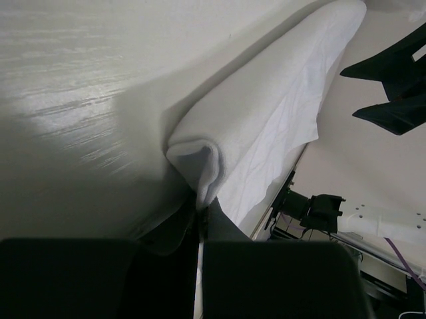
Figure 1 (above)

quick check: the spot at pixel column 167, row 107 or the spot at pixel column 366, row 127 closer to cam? It looks like the spot at pixel column 167, row 107 is nearer.
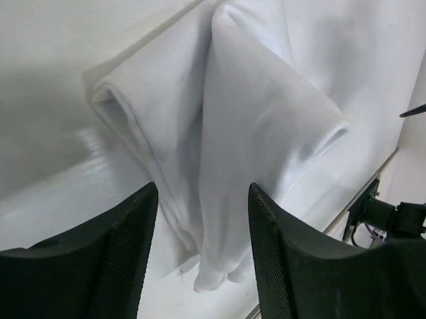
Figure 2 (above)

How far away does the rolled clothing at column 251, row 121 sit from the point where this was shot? Roughly 15.3 centimeters from the viewpoint.
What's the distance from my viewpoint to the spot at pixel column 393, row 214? The spot at pixel column 393, row 214 sits about 63.4 centimeters away.
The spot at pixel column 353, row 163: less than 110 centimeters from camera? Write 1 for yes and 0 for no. 1
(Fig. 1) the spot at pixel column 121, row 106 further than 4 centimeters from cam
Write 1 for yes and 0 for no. 1
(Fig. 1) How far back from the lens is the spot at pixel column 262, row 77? Estimated at 14.1 centimeters.
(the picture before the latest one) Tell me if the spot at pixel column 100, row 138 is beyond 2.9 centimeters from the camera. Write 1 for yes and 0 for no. 1
